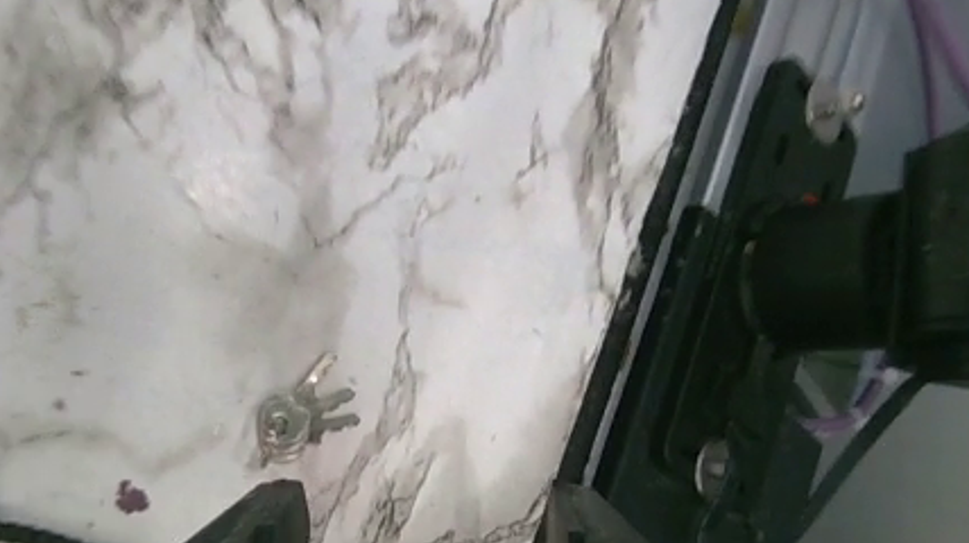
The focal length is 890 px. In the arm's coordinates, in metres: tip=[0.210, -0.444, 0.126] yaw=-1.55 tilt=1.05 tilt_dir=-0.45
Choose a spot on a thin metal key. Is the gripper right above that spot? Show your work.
Thin metal key: at (295, 417)
Spot straight below the gripper: (179, 467)
Gap right in the image ≈ 0.034 m
Gap up in the image ≈ 0.013 m
Image right, in the arm's axes = (cos(yaw), sin(yaw)) = (cos(-1.55), sin(-1.55)) = (0.021, -1.000)
Image up, in the arm's axes = (-sin(yaw), cos(yaw)) = (1.000, 0.021)
Move = gap right · image right + gap up · image up = 0.034 · (0.021, -1.000) + 0.013 · (1.000, 0.021) = (0.014, -0.034) m
New position = tip + move = (0.210, -0.444) + (0.014, -0.034) = (0.224, -0.478) m
Length of the move = √(0.014² + (-0.034)²) = 0.037 m
Lined up (within 0.02 m)? 0.037 ≥ 0.02, so no
